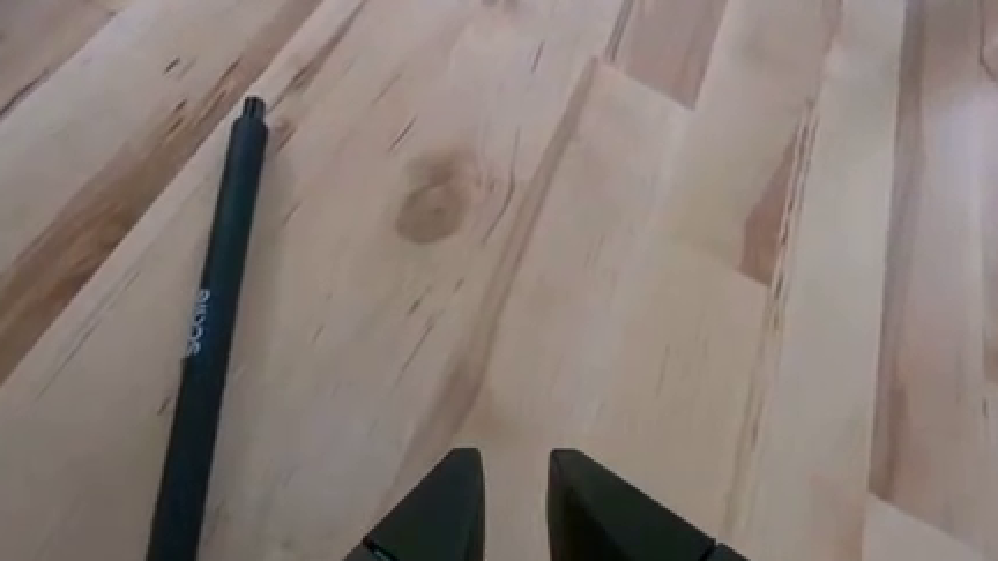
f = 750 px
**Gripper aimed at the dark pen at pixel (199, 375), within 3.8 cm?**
nope

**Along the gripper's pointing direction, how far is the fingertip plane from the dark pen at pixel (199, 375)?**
roughly 7 cm

